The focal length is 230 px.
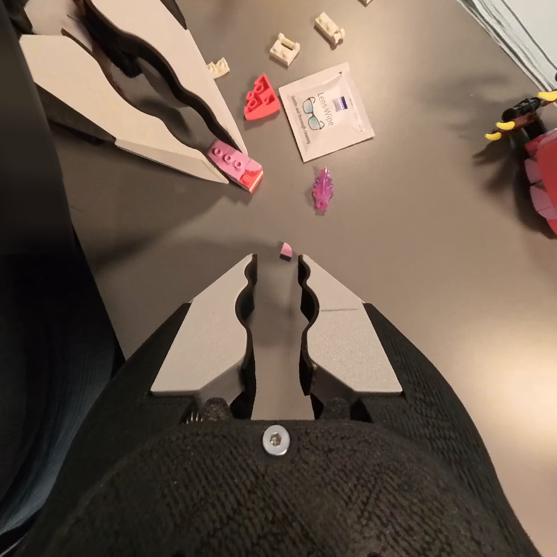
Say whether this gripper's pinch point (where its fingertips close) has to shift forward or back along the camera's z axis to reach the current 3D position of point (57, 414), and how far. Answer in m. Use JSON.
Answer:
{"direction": "forward", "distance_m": 0.043}

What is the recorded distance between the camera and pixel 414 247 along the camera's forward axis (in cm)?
15.2

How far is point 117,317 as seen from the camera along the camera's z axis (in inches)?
6.54

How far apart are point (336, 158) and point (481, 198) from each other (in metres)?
0.096

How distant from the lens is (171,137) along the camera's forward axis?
13.0 centimetres

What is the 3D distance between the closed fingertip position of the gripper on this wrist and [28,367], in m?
0.205

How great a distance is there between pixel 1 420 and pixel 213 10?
1.061 ft

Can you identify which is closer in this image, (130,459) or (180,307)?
(130,459)

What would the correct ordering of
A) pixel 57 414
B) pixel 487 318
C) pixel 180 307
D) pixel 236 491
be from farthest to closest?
pixel 57 414 → pixel 487 318 → pixel 180 307 → pixel 236 491

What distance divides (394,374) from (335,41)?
0.213m

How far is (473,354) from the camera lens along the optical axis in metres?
0.145

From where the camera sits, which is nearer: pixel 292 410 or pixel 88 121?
pixel 88 121

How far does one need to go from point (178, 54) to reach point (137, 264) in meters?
0.125

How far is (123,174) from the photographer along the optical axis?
0.563ft

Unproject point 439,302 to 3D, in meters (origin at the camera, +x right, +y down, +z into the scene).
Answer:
(0.102, 0.015, 0.149)

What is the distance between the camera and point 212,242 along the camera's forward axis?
16.4 cm

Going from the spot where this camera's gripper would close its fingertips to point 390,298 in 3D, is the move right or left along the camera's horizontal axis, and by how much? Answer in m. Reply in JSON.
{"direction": "right", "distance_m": 0.073}

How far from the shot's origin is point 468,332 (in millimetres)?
146

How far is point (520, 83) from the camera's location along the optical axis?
152mm

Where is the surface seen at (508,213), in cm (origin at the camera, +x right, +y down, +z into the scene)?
(14.6, -4.1, 14.8)

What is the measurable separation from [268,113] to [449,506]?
7.92 inches

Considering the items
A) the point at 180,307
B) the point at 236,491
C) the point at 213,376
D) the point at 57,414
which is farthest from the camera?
the point at 57,414

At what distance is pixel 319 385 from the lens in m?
0.071

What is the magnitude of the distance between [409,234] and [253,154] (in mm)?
119

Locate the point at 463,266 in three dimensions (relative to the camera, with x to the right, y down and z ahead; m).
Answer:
(0.118, -0.008, 0.149)

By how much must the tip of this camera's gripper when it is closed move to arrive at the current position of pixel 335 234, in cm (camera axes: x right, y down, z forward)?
(3.9, -1.6, 0.4)
